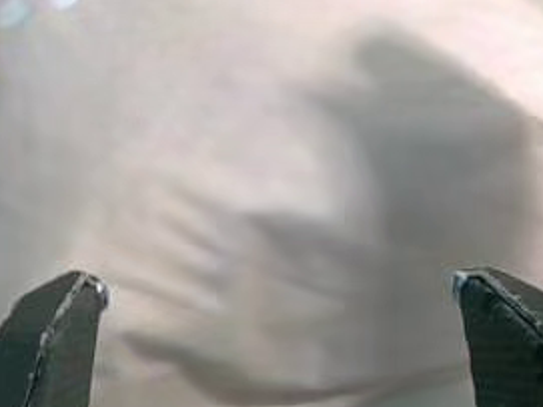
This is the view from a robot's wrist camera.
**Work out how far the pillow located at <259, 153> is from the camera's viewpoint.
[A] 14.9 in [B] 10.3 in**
[A]

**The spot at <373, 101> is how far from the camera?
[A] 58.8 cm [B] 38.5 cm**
[B]

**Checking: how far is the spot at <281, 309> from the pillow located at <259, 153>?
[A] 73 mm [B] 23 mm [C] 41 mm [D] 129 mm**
[A]

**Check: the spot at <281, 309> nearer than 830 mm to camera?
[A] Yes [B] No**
[A]

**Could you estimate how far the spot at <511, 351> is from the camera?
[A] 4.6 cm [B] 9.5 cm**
[B]

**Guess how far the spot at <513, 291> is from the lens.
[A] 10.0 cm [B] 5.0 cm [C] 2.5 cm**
[A]

